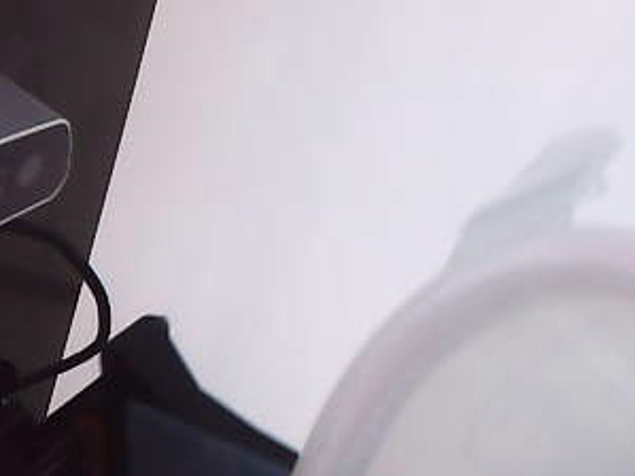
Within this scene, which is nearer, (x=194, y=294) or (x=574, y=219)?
(x=574, y=219)

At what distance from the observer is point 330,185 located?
0.43 m

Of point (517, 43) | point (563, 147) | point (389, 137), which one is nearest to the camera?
point (563, 147)

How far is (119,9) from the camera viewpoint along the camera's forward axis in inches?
116.12

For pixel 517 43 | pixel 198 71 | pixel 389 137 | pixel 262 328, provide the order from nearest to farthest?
1. pixel 517 43
2. pixel 389 137
3. pixel 262 328
4. pixel 198 71

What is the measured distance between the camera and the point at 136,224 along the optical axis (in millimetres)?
700

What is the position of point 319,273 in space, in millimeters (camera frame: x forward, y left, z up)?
(416, -1, -15)

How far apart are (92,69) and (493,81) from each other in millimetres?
2705

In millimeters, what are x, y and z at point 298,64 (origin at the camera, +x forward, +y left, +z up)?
(504, 10, 89)

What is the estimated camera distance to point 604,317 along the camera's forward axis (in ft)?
0.84

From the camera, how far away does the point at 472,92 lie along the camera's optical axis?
0.34 metres

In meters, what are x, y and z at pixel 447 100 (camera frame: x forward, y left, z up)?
(0.361, -0.048, 0.051)

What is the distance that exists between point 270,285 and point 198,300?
94 mm

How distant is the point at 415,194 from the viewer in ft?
1.19

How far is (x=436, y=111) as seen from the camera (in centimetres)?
36.4

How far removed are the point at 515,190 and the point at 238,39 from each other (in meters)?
0.33

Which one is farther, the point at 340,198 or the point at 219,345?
the point at 219,345

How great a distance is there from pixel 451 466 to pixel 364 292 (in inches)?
4.59

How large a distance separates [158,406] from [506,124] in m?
0.15

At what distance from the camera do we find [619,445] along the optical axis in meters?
0.25

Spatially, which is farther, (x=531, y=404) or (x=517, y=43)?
(x=517, y=43)

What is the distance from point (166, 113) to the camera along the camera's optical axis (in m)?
0.71

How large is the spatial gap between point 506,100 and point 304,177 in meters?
0.15
